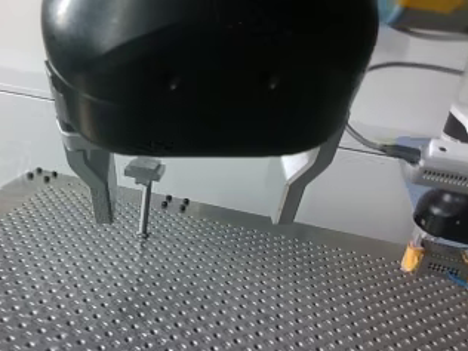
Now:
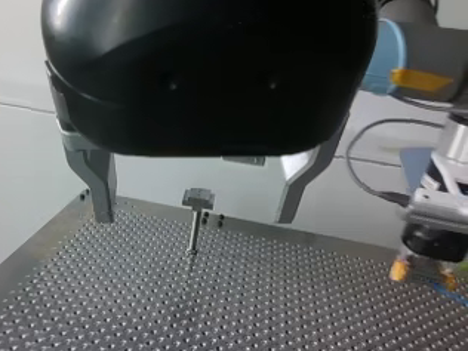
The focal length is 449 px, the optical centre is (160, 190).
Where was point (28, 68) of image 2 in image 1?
[4, 53]
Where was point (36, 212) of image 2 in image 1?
hidden
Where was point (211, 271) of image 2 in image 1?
[160, 257]
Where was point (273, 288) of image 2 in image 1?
[231, 277]
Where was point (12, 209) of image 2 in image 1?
out of view
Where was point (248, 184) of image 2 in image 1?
[230, 176]
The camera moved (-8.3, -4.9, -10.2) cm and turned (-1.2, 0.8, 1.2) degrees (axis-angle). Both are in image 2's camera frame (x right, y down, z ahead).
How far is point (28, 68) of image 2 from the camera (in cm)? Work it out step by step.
In image 1: (4, 53)
Lens distortion: small
Without the rotation = (4, 53) rotated by (1.2, -0.8, -1.2) degrees = (-7, 45)
Disparity in x = -7 − 28 = -35 px
Pixels from centre = -7 − 160 = -167 px
Depth = (focal length × move right − pixels from centre × move ahead) ÷ disparity = (449 × (-8.3) − (-167) × (-10.2)) ÷ (-35) = (-3726.7 − 1703.4) ÷ (-35) = -5430.1 ÷ (-35) = 155.1 cm
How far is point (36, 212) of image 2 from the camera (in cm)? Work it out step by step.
In image 1: hidden, so can't triangulate
Estimated depth ≈ 153.2 cm
